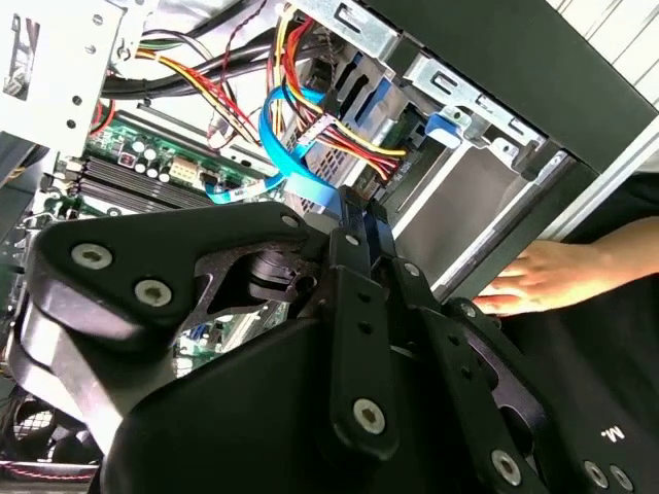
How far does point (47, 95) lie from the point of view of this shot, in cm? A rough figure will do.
Close to 14 cm.
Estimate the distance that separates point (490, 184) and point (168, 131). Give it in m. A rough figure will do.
0.24 m
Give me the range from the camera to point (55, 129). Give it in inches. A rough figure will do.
The camera is 6 in from point (55, 129).
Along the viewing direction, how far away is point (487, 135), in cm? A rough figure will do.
Around 20 cm.
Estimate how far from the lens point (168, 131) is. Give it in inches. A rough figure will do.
Looks like 12 in.
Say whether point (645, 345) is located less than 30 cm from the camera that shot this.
nope
